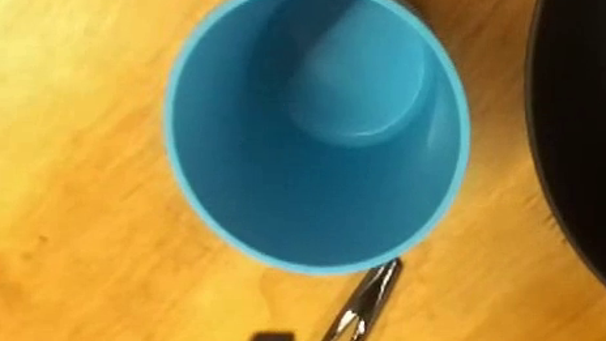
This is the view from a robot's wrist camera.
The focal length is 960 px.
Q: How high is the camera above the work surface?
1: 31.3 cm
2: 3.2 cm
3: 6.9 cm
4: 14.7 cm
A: 1
